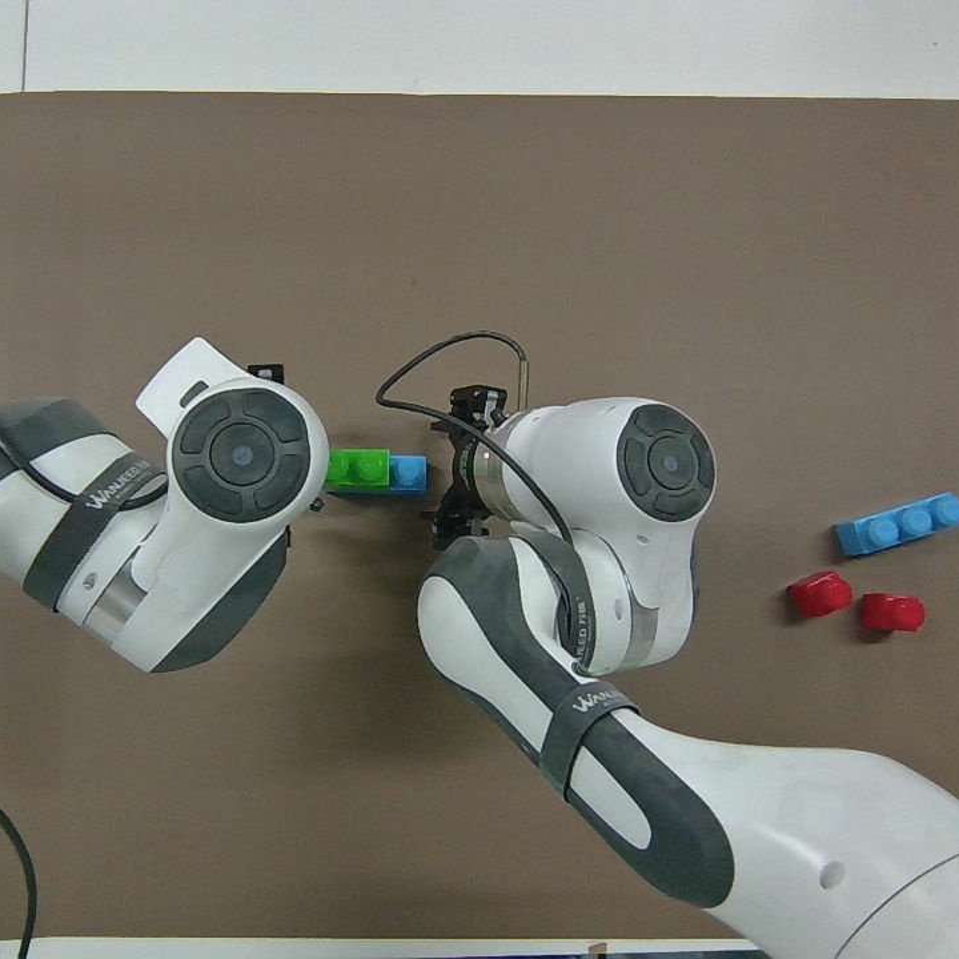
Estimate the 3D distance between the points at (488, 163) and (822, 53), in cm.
35.5
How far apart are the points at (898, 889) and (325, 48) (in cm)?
84.8
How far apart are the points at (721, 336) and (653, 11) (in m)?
0.338
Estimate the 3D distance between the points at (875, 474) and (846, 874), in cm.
56.2
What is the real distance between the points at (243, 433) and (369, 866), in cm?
51.7
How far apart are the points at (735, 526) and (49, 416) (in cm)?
62.1
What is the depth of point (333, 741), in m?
0.830
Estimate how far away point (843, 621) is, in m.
0.843
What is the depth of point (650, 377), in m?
0.872
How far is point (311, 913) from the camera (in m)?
0.814
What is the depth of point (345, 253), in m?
0.885
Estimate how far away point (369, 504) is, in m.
0.856
